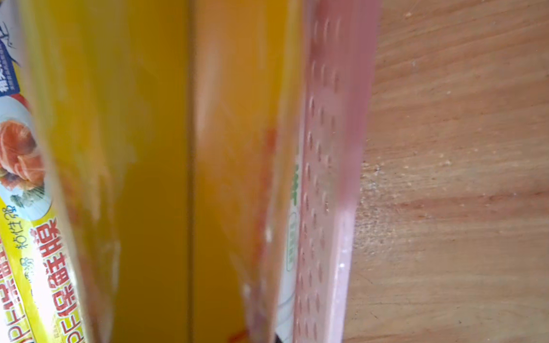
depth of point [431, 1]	180 millimeters
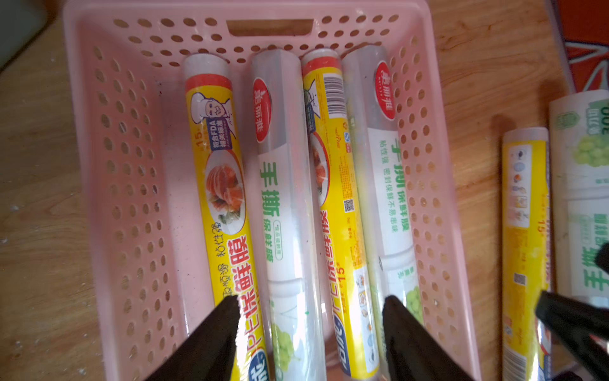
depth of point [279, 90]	180 millimeters
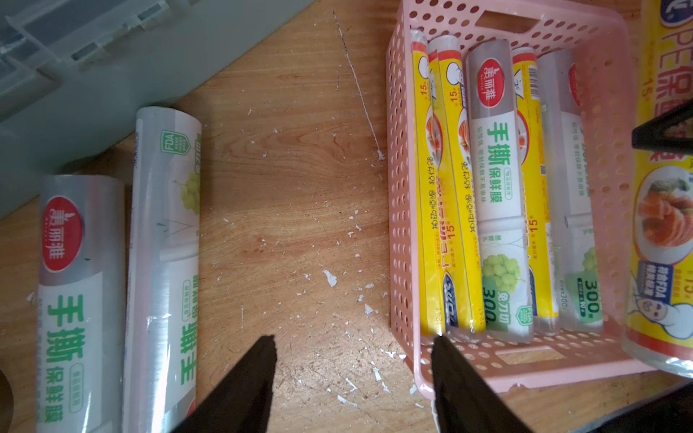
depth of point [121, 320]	203 millimeters
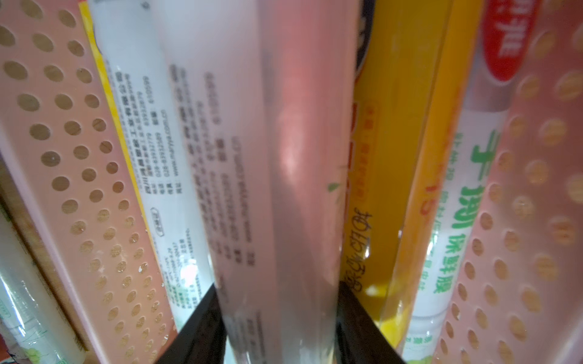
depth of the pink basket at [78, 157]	137 millimeters
